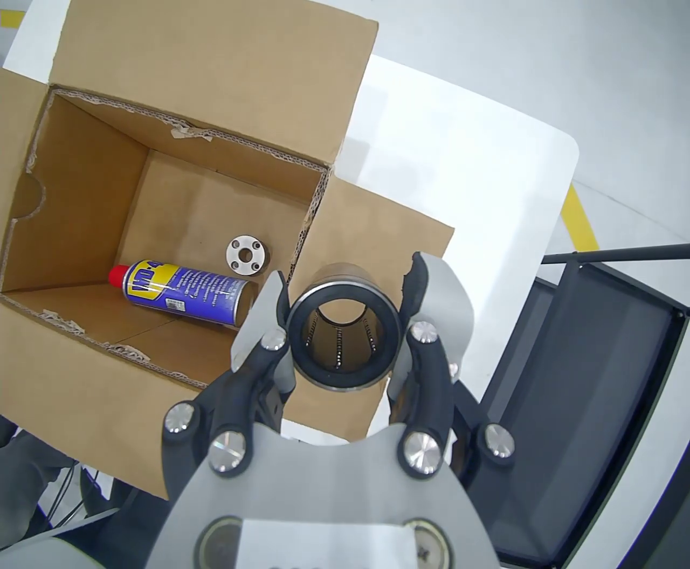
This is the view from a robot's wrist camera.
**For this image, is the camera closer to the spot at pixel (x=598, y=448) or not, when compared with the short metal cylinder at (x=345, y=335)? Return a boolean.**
False

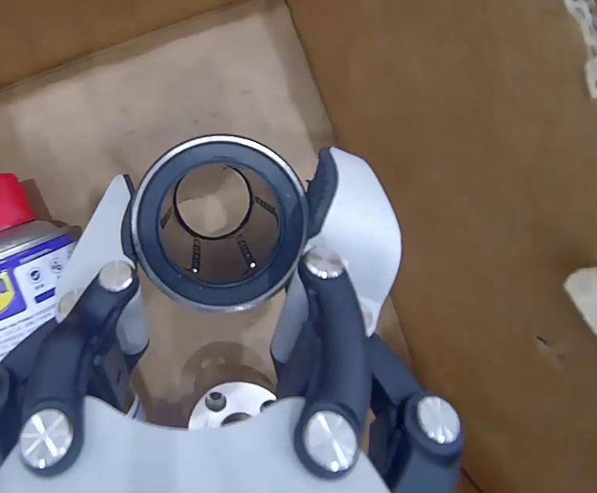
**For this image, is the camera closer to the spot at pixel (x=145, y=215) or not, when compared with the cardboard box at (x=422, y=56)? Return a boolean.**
True

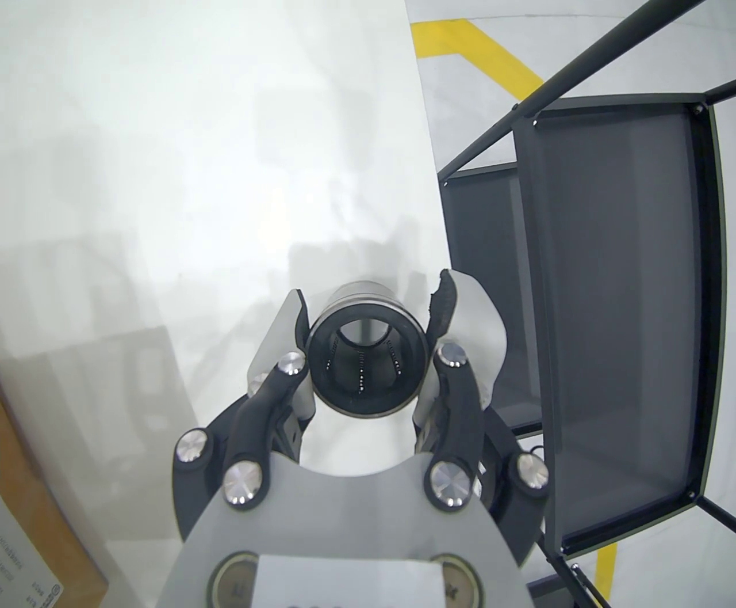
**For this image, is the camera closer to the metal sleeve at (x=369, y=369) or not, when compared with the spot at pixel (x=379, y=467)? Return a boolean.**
True

